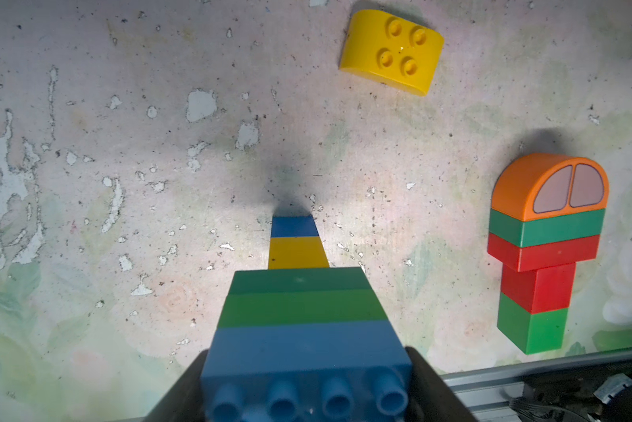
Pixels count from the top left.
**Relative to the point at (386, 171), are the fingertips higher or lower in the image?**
Lower.

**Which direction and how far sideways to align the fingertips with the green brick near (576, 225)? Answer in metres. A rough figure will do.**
Right: 0.19 m.

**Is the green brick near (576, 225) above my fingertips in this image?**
Yes.

